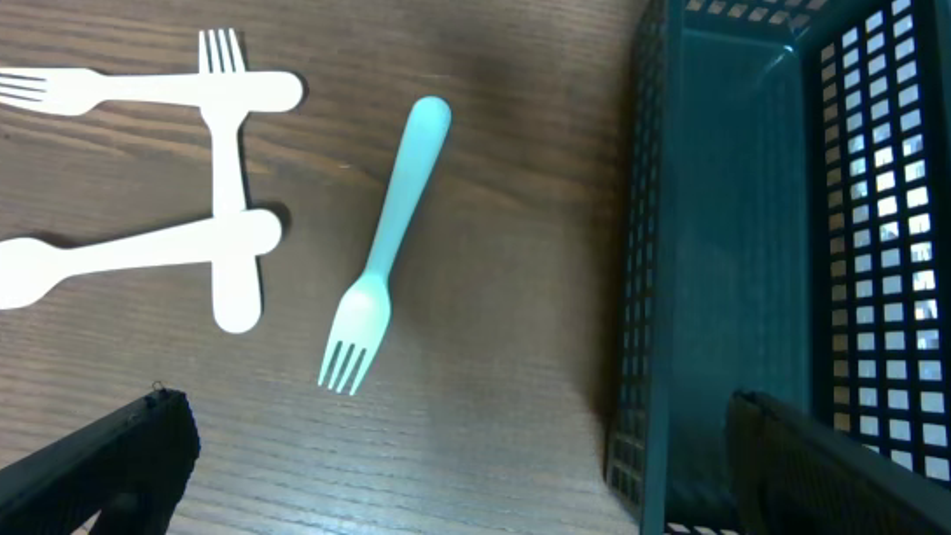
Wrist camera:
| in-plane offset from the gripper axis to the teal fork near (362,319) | Left by 44 millimeters, down by 94 millimeters |
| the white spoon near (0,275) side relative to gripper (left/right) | Left |
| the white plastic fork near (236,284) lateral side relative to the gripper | Left |
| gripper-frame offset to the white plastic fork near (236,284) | Left by 106 millimeters, down by 78 millimeters, forward by 166 millimeters |
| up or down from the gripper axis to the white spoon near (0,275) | Down |
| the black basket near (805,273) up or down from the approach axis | Down |
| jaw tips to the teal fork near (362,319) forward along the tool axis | 159 millimeters |
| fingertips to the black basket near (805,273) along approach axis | 187 millimeters |
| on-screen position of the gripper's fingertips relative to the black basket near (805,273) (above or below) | Below |
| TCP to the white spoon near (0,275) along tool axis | 159 millimeters |
